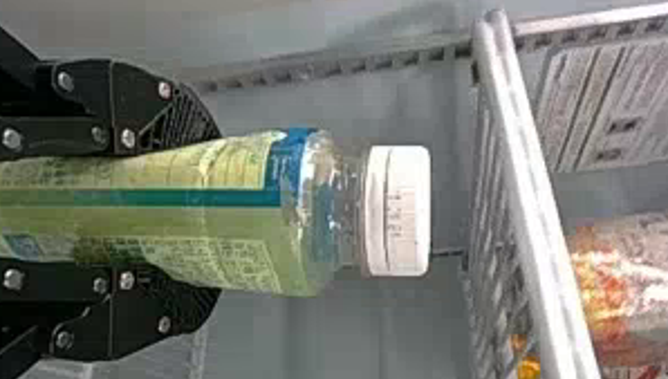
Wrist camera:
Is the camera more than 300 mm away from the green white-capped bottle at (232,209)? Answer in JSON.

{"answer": false}

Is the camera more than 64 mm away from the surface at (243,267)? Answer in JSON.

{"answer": true}

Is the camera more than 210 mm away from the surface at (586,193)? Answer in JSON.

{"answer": true}

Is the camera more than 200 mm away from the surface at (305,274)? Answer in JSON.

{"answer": false}

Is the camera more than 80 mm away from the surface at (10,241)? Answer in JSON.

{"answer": true}

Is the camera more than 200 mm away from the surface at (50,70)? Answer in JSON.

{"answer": false}

